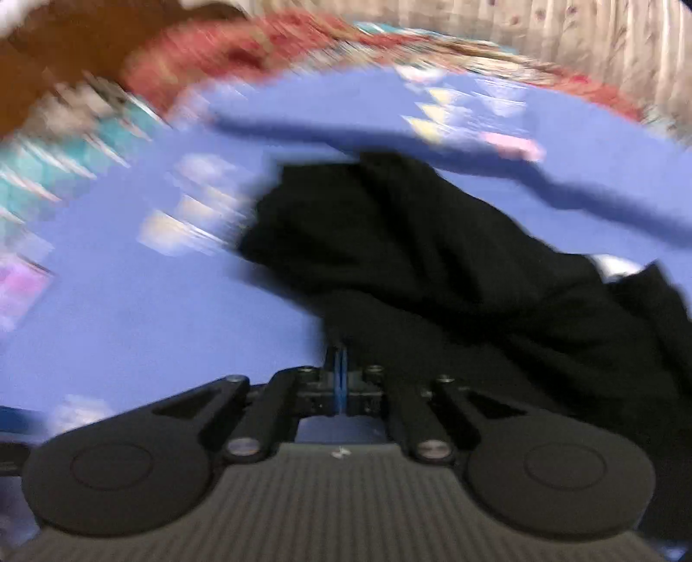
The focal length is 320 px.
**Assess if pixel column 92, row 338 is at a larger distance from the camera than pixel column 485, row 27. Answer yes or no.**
no

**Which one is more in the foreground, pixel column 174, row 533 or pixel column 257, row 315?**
pixel column 174, row 533

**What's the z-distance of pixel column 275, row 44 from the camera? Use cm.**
61.0 centimeters

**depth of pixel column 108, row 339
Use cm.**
21.7 centimeters

